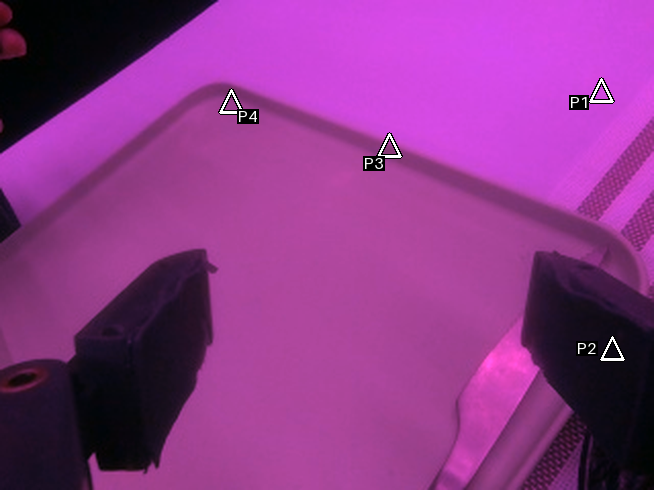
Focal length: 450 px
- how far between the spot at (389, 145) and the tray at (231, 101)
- 17.6cm
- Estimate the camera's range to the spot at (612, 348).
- 7.0cm
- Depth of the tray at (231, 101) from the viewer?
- 38.9cm
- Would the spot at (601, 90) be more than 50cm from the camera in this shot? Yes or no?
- no
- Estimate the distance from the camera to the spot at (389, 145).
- 28.0cm
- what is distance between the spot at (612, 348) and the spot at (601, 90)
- 25.4cm
